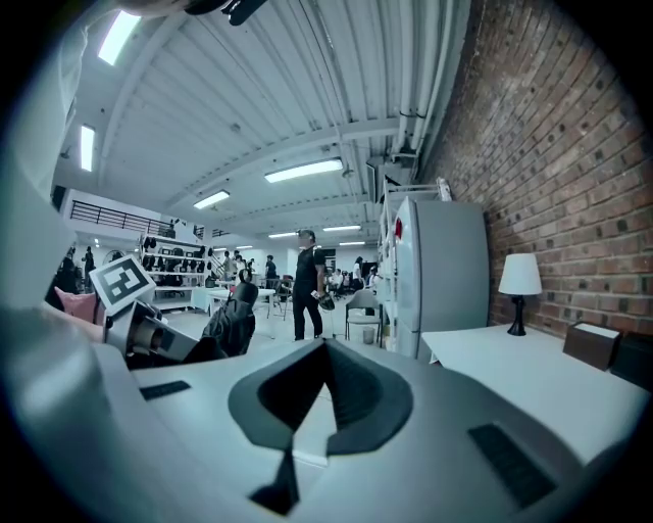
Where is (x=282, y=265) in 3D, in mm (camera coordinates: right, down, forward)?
(-1231, 75, 4034)

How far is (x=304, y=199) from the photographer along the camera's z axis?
12.243ft

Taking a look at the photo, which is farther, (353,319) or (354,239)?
(354,239)

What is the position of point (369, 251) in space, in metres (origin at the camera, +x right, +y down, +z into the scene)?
(1.107, -0.277, 3.987)

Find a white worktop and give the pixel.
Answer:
(531, 383)

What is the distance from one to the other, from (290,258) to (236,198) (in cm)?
206.9

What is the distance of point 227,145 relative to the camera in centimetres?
179.3

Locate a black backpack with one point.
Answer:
(233, 320)

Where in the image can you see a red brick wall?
(552,153)

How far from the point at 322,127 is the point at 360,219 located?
8.833 ft

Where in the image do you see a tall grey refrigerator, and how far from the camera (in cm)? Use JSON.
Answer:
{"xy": [445, 271], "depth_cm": 79.8}

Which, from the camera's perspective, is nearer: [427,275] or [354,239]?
[427,275]

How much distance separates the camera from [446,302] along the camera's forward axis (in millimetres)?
782

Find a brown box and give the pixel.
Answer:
[594,344]

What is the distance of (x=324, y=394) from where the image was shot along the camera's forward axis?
1.074 m

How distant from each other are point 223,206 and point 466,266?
4.952 m

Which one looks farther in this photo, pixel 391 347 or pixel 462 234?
pixel 391 347

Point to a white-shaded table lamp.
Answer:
(520, 292)

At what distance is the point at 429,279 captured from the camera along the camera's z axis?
32.35 inches

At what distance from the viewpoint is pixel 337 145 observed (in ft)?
6.635

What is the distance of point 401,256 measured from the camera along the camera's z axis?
114.0 cm

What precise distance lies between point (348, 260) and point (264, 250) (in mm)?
2334

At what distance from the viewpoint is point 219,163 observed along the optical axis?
7.038 ft
